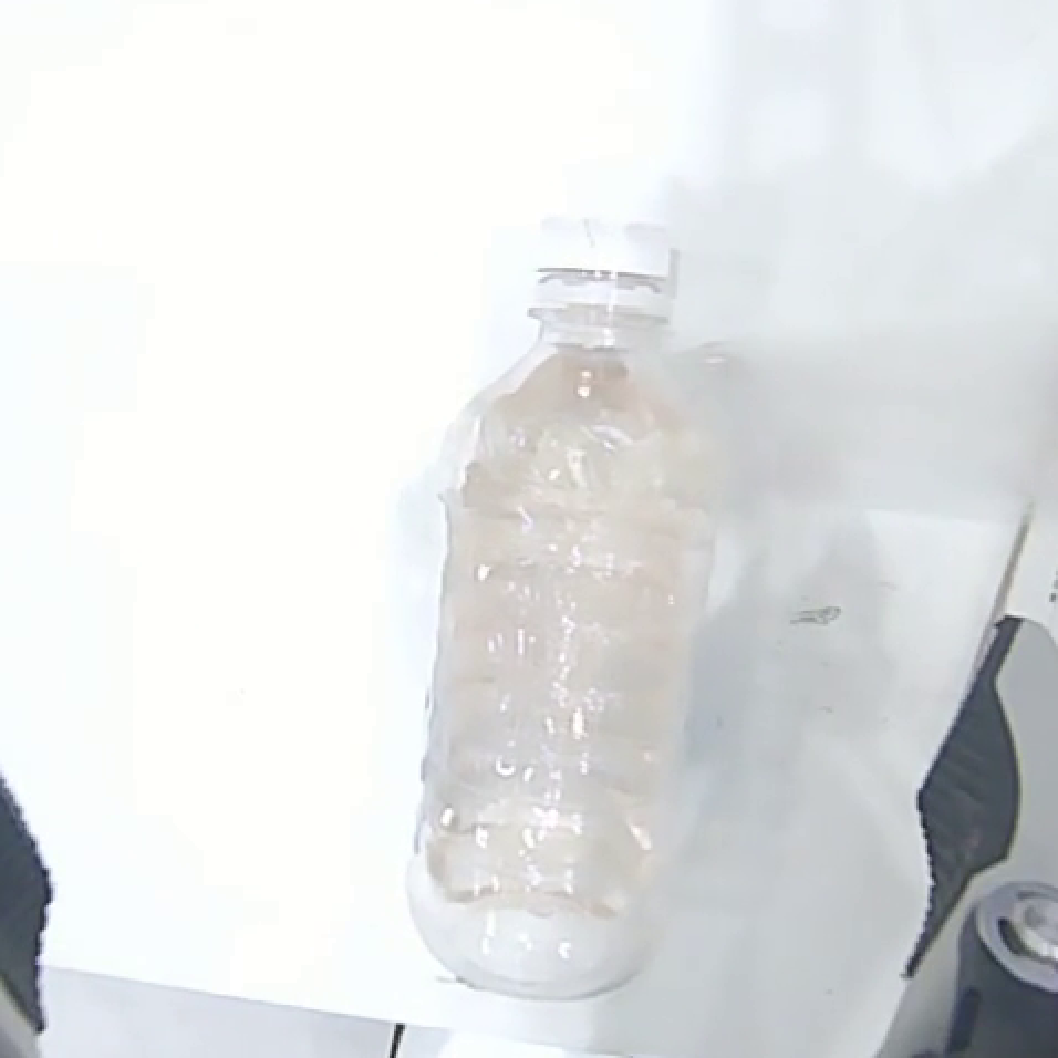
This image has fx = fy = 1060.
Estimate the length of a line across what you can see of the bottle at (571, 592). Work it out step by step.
Real size ≈ 19.0 cm
Edges: (534, 997), (606, 223)
Size in pixels = √((606 − 534)² + (997 − 223)²) = 777 px
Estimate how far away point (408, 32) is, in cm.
25.6
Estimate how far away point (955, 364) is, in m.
0.27
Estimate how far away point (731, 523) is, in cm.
28.1
